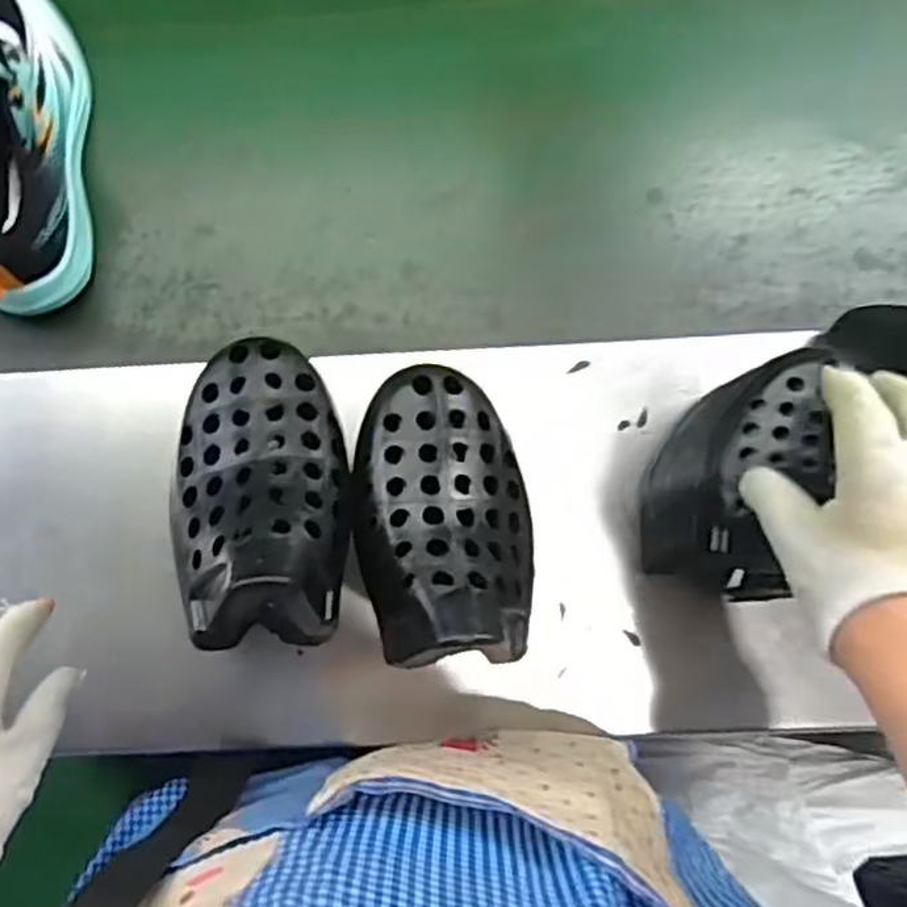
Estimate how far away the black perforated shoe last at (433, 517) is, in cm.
35.3
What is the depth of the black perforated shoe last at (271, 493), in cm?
34.3
